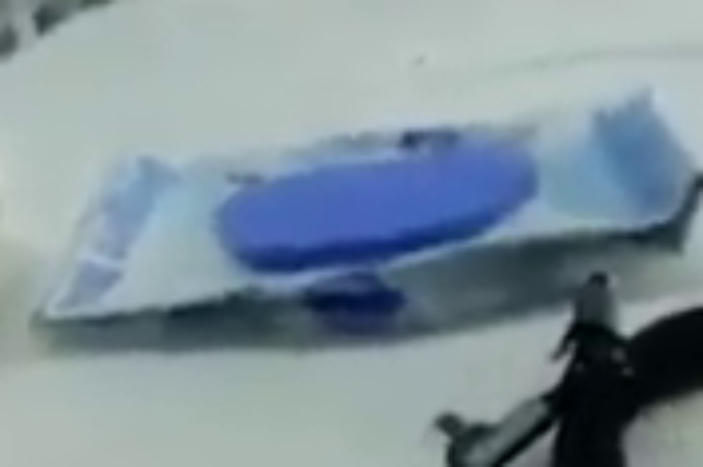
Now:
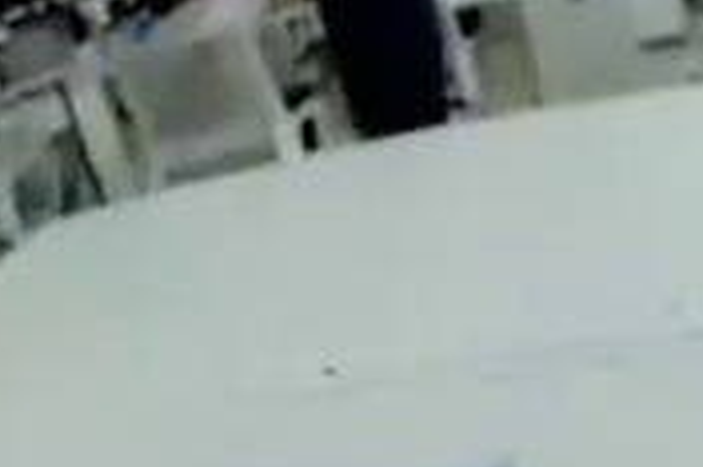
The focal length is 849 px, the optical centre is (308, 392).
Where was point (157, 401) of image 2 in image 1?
[225, 98]
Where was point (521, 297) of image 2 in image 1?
[613, 14]
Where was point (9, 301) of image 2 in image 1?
[48, 63]
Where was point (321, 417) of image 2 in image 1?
[414, 91]
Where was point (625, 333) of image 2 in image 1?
out of view
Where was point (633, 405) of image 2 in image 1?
out of view
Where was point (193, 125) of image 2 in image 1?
out of view
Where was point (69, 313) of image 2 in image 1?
[116, 59]
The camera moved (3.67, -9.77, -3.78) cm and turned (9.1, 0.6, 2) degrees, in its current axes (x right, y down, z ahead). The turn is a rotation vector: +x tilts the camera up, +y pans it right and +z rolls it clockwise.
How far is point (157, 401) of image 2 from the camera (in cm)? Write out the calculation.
Same point in image 1: (225, 98)
Lens distortion: too large to triangulate
Depth by eye ≈ 52.4 cm
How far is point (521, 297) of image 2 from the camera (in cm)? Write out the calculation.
Same point in image 1: (613, 14)
Lens distortion: too large to triangulate
Depth by eye ≈ 51.1 cm
